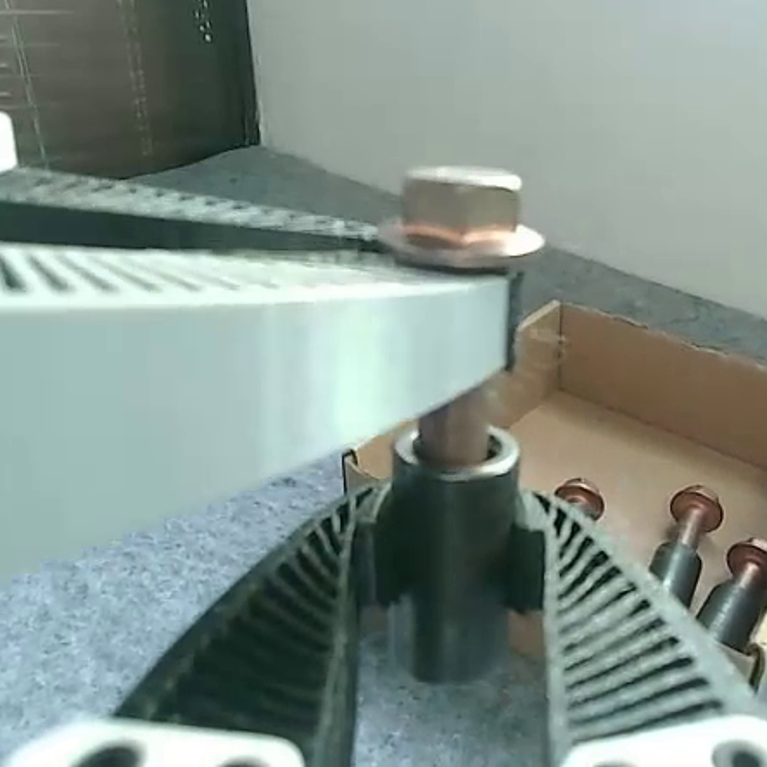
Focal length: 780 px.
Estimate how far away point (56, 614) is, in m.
0.271
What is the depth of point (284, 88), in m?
0.704
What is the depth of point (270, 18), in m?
0.678
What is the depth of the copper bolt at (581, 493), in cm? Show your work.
Real size ≈ 1.8 cm
Endpoints: (564, 482), (603, 508)
Size in pixels = √((603 − 564)² + (508 − 482)²) = 47 px
Distance = focal length × real size ÷ size in pixels = 780 × 1.8 ÷ 47 = 29.9 cm
